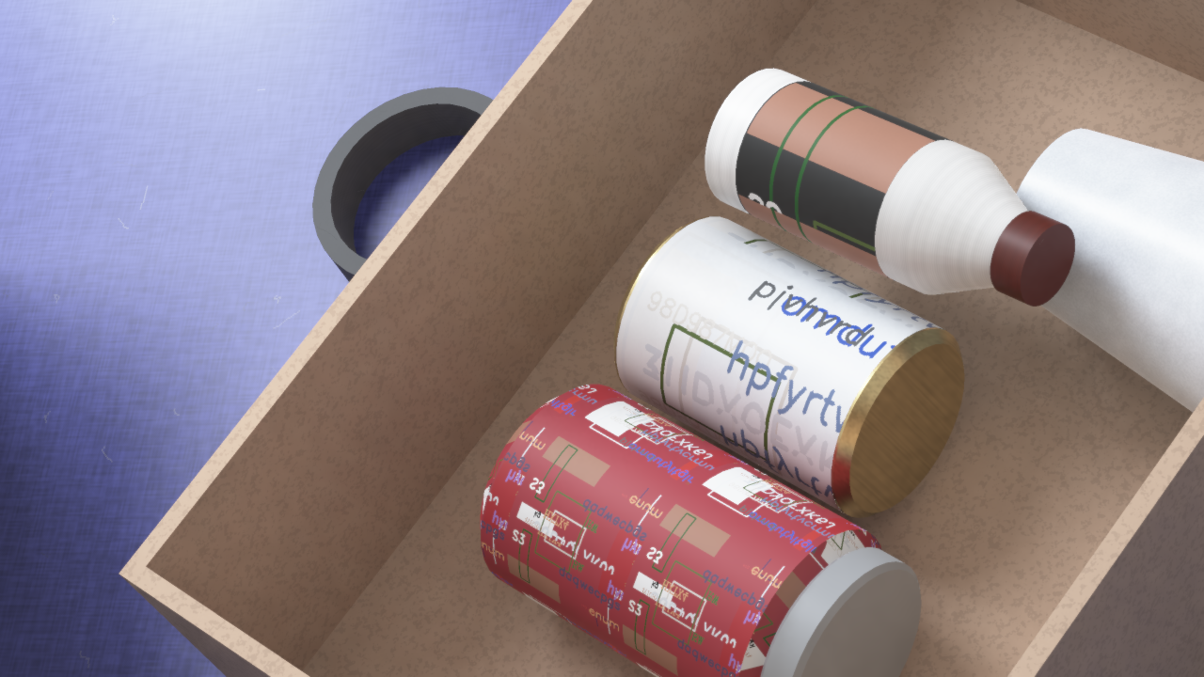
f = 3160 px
### Distance from camera to the bottle at (880, 192): does it exceed 70 cm? True or false?
True

### camera to the jar at (688, 550) distance pls
Measure in cm.
107.0 cm

### What distance separates the bottle at (880, 192) from the jar at (688, 550) (cm)?
14.0 cm

### Say whether the can at (789, 365) sits closer to the lens than the spot at pixel (31, 414) does. True or false?
True

